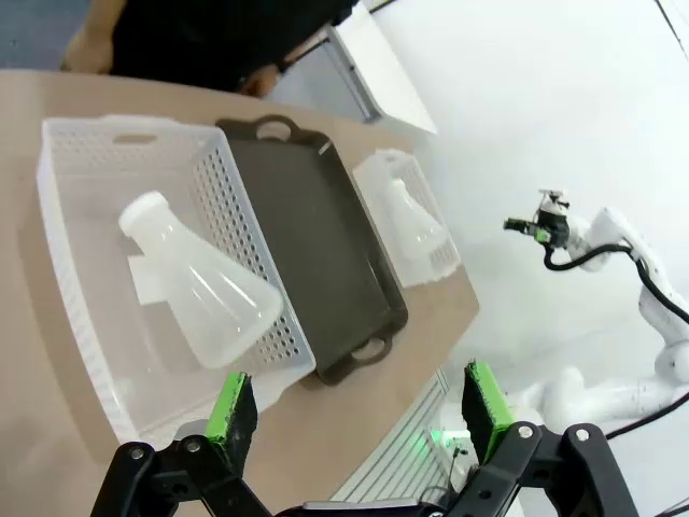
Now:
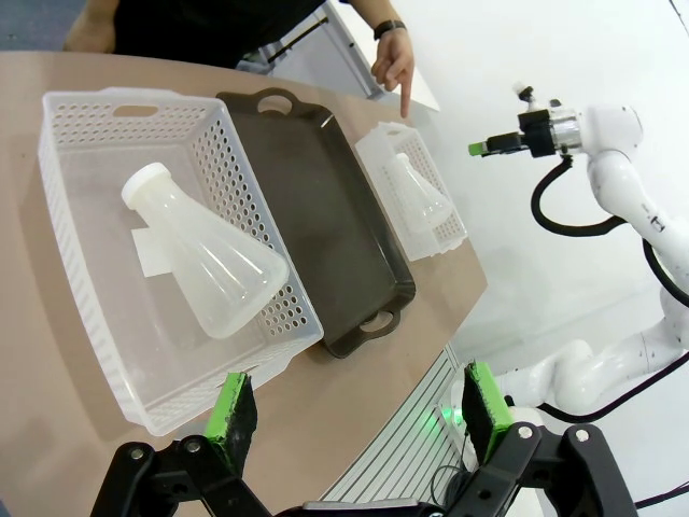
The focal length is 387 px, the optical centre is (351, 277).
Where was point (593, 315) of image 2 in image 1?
[585, 339]
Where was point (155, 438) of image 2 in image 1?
hidden
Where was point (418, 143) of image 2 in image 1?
[414, 169]
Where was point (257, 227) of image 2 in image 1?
[253, 258]
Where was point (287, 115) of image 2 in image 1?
[286, 141]
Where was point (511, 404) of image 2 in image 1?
hidden
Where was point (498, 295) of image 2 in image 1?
[491, 318]
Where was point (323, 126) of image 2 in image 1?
[321, 153]
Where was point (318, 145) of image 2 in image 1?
[315, 171]
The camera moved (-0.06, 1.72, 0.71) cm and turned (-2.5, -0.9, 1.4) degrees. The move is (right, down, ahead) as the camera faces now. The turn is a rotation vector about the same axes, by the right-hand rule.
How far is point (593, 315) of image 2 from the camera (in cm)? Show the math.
Same point in image 1: (585, 339)
Lens distortion: too large to triangulate
Estimated depth ~ 141.4 cm
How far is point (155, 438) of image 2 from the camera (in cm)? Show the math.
Same point in image 1: hidden, so can't triangulate
Estimated depth ~ 29.3 cm
